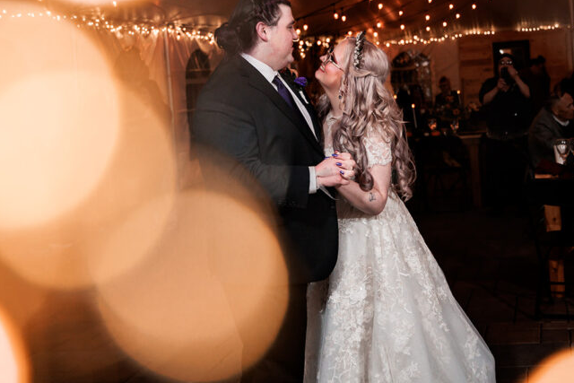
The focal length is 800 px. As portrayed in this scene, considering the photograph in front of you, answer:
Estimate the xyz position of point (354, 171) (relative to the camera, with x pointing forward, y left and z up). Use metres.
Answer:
(2.59, -0.22, 0.06)

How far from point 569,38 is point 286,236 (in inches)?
543

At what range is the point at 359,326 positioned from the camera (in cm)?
274

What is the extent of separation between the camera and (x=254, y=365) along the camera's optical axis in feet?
8.95

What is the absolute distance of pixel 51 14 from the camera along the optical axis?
7769 millimetres

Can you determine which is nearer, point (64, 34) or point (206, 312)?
point (206, 312)

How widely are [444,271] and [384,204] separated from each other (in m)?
3.18

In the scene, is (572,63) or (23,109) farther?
(572,63)

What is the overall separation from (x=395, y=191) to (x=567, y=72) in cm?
1325

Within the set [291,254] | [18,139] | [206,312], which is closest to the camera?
[291,254]

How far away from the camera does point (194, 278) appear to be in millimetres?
5673

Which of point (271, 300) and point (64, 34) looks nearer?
point (271, 300)

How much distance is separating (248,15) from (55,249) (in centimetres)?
495

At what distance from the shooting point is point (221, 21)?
990 cm

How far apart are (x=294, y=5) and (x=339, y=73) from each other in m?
7.96

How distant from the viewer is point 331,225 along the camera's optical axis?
8.50 ft

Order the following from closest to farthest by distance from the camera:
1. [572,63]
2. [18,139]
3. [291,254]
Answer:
[291,254], [18,139], [572,63]

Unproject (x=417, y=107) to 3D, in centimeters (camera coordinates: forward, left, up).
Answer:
(1002, -161, 104)

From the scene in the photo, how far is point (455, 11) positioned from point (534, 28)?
1482 millimetres

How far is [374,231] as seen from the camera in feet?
9.38

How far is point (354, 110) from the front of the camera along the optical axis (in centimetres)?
275

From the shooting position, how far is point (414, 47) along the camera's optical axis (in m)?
15.7

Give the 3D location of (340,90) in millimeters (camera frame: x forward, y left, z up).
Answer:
(2798, -185, 353)
